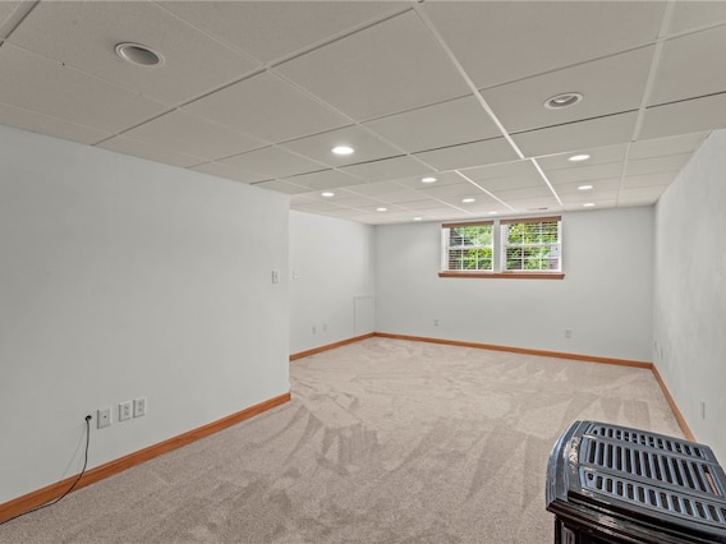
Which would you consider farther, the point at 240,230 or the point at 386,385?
the point at 386,385

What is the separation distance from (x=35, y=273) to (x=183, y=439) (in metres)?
1.62

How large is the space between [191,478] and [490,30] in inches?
118

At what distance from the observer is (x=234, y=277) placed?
142 inches

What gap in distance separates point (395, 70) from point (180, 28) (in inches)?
31.0

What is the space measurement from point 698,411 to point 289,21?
3567mm

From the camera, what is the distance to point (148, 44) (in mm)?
1402

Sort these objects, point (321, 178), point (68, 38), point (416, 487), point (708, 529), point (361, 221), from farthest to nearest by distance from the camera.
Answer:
point (361, 221), point (321, 178), point (416, 487), point (68, 38), point (708, 529)

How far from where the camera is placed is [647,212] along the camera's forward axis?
5462 millimetres

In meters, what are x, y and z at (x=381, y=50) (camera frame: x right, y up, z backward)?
(0.07, 0.81, -1.45)

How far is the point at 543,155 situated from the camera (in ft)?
9.35

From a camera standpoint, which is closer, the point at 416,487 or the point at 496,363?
the point at 416,487

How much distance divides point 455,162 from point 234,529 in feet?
9.03

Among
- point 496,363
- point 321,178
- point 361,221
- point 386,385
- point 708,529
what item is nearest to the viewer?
point 708,529

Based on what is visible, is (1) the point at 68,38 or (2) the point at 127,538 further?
(2) the point at 127,538

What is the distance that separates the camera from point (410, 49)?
144 cm

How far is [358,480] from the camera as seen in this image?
2.60m

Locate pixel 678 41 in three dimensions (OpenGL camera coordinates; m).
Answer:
(1.09, 0.80, -1.38)

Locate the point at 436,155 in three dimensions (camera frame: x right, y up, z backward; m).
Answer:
(0.52, 0.82, -2.79)

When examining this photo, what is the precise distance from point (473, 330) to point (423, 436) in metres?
3.82

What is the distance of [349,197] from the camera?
15.2 feet

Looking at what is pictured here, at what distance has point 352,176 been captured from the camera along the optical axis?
11.3ft

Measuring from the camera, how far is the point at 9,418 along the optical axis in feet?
7.44
